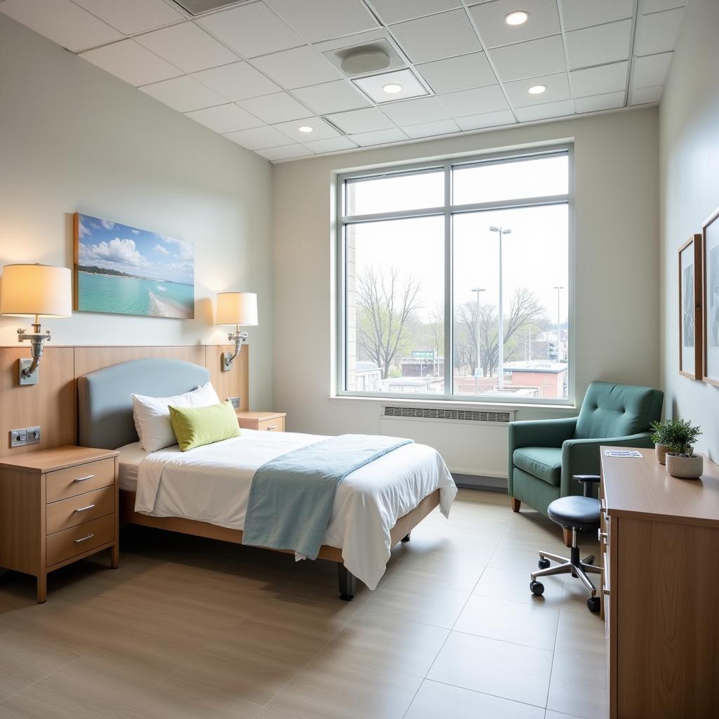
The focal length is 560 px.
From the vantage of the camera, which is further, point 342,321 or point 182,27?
point 342,321

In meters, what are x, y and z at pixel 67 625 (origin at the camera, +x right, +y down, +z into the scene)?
(-1.39, 1.26, 2.64)

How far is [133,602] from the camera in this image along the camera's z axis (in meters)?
2.90

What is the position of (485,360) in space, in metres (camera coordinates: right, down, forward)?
(1.18, 0.01, 5.23)

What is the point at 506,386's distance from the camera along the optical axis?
514 cm

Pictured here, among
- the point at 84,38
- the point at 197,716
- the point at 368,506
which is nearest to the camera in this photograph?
the point at 197,716

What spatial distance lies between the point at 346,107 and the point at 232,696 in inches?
160

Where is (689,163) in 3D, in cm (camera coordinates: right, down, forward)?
(185, -110, 314)

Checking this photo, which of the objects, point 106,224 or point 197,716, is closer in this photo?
point 197,716

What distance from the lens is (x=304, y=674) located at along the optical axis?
2271 mm

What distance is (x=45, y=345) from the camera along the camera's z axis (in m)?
3.42

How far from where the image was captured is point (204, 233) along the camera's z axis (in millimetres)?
4848

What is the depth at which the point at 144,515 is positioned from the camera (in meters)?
3.44

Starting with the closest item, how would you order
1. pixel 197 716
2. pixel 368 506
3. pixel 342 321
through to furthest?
pixel 197 716, pixel 368 506, pixel 342 321

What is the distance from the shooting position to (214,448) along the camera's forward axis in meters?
3.72

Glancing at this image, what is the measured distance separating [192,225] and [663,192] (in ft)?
12.3

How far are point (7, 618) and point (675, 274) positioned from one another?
432 centimetres

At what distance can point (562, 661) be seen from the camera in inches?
93.0

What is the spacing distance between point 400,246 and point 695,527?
422cm

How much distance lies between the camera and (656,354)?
451 cm

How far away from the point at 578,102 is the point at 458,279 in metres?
1.76

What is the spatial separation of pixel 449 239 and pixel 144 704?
14.4ft
